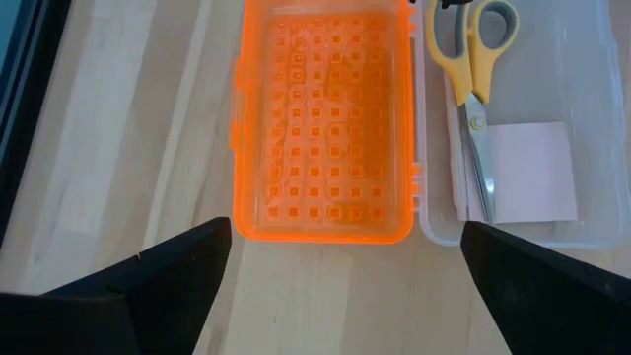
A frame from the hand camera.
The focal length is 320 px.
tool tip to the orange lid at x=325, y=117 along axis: 18.2 centimetres
